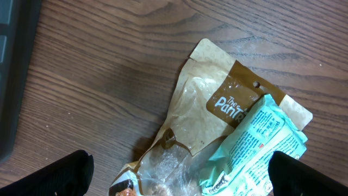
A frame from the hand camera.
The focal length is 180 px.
Operator: How far do I need to slide sideways to line up with the brown snack pouch located at 207,116 in inches? Digits only. Positive means left.
Robot: -1.4
Operator: How should I move, left or right, to get my gripper in line with the teal packet located at 261,147?
Robot: right
Operator: how much further does the gripper need to advance to be level with the brown snack pouch located at 207,116
Use inches. Digits only.
Robot: 3.5
Operator: How far does the hand have to reach forward to get level with the teal packet located at 261,147 in inches? Digits only.
Robot: 2.5
